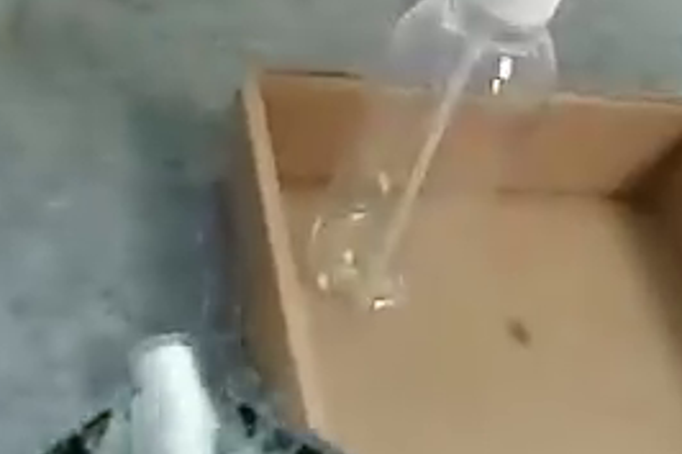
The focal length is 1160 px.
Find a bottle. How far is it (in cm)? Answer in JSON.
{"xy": [470, 47], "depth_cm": 27.1}
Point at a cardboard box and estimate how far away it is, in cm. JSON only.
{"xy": [619, 368], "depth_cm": 33.7}
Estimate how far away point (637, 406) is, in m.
0.329
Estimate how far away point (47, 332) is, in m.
0.311
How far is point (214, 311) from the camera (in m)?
0.326
